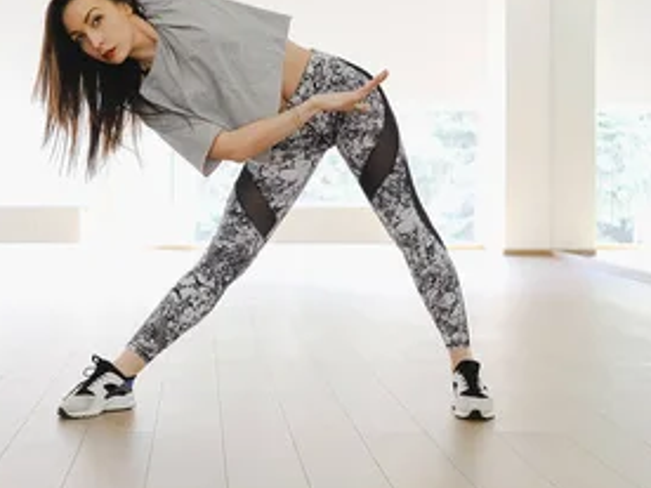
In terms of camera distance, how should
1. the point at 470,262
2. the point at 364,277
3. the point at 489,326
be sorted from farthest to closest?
the point at 470,262, the point at 364,277, the point at 489,326

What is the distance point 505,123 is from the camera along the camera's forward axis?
1025 cm

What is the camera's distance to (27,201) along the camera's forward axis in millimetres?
11221

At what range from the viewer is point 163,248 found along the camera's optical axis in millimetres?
10737

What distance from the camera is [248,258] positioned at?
10.6ft

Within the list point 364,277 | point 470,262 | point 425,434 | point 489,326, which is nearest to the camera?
point 425,434

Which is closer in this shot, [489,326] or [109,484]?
[109,484]

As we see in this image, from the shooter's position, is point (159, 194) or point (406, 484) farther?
point (159, 194)

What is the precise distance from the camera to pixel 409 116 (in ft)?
37.4

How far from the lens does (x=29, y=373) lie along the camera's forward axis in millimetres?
3889

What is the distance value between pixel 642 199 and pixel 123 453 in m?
5.99

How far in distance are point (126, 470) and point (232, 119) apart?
790 mm

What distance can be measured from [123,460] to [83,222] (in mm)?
8516

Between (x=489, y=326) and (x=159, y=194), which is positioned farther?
(x=159, y=194)

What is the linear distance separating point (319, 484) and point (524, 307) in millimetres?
3779

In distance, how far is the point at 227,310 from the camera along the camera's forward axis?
19.0 feet

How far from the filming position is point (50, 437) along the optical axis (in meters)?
2.88

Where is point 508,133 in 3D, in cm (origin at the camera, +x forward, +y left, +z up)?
(1024, -137, 84)

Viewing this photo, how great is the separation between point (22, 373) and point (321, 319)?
1788 millimetres

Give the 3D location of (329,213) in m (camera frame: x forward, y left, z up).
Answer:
(11.12, -0.03, 0.25)

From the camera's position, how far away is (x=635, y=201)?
8344mm

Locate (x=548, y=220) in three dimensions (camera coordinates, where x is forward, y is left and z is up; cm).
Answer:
(1026, -166, 18)

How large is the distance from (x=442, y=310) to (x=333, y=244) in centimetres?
783
